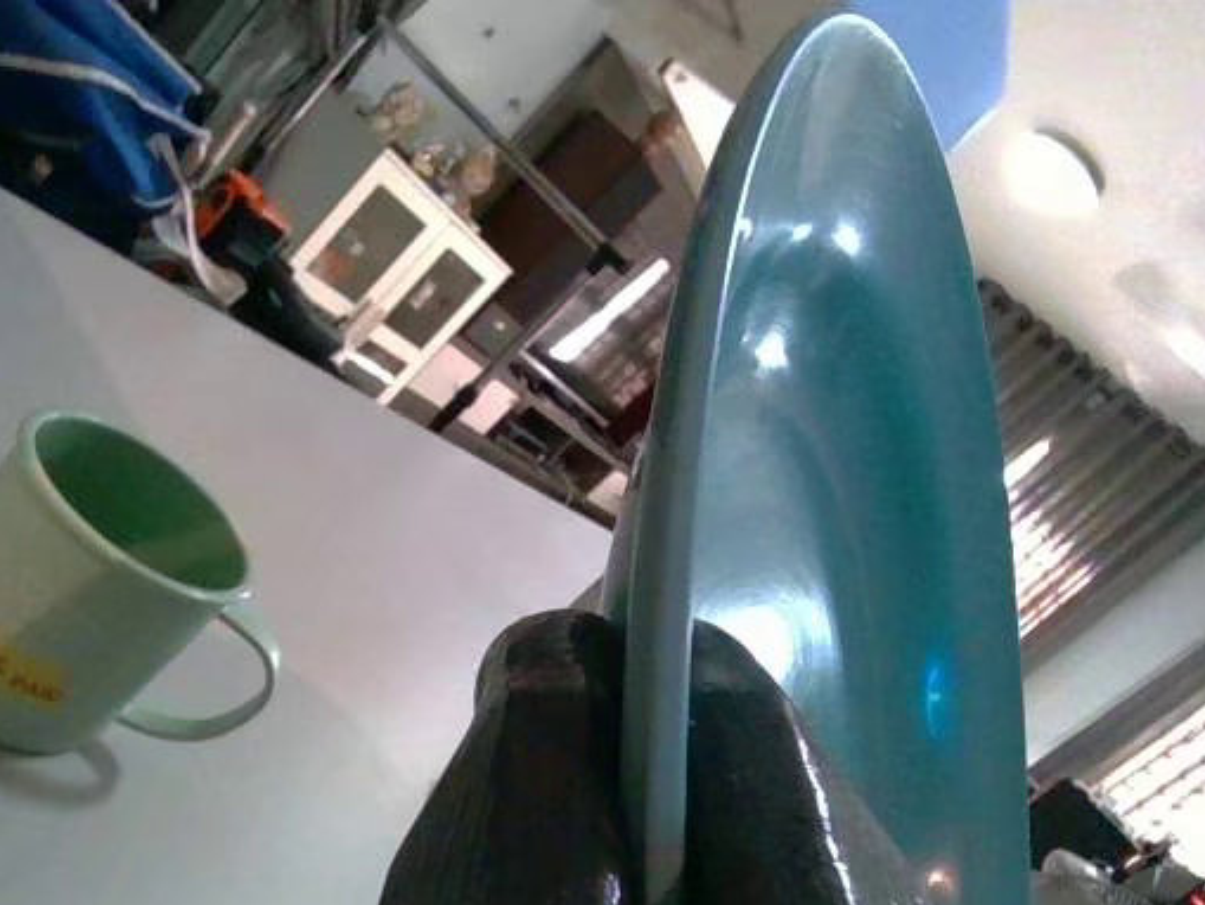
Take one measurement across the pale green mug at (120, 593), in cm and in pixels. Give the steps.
True span ≈ 10.2 cm
Opposite edges: (4, 748), (200, 489)
Span in the image = √((200 - 4)² + (748 - 489)²) = 325 px
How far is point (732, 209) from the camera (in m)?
0.088
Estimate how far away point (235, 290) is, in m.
0.880
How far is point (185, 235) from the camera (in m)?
0.834
